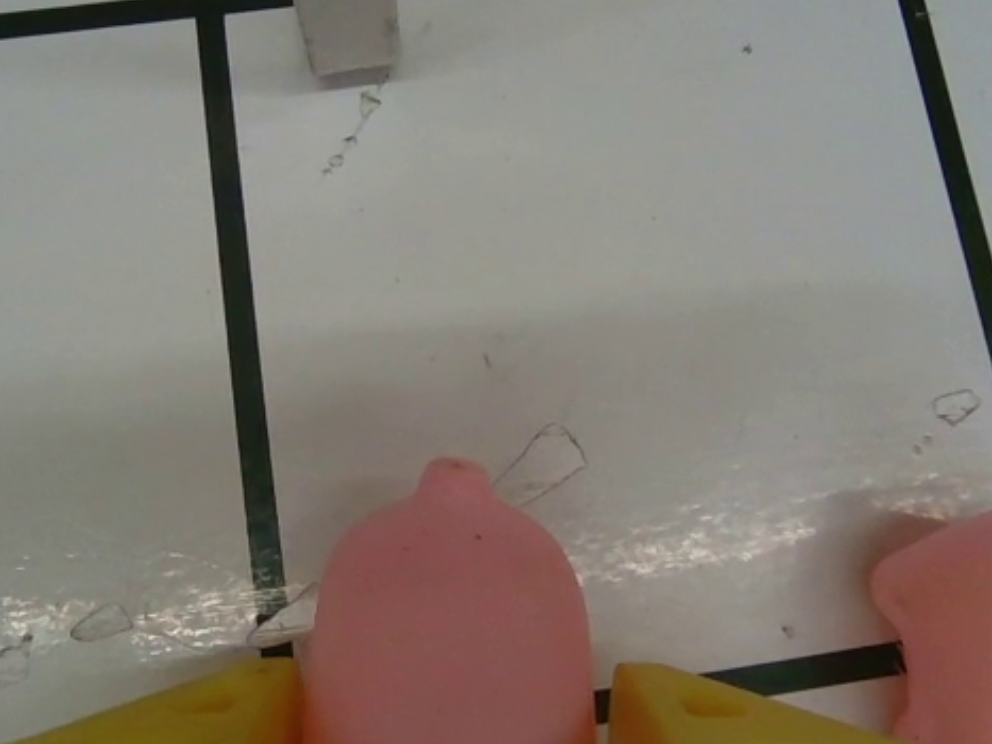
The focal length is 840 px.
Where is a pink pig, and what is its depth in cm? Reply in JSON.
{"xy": [451, 704], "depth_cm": 7.8}
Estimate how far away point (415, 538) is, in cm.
8.4
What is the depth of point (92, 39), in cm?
11.5
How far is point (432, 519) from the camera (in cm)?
8.4
